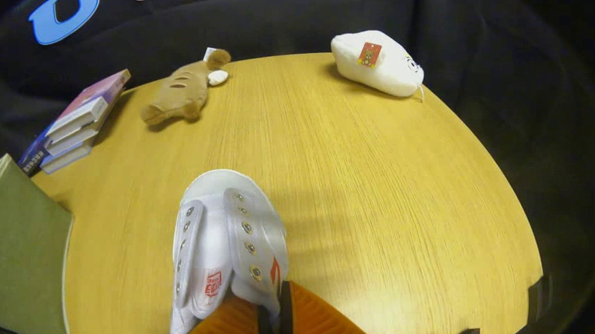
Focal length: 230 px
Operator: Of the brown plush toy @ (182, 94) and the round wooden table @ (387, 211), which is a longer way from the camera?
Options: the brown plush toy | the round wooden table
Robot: the brown plush toy
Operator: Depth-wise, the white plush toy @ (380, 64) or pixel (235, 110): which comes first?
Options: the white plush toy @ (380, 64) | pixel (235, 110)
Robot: the white plush toy @ (380, 64)
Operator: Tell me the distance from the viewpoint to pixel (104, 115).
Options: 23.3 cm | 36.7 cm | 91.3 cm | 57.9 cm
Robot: 36.7 cm
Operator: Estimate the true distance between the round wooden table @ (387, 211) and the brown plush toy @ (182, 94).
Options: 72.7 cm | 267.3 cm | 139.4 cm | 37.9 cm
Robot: 37.9 cm
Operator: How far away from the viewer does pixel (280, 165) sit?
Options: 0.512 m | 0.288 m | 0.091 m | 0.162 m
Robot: 0.288 m
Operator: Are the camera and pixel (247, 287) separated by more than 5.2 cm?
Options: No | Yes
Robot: Yes
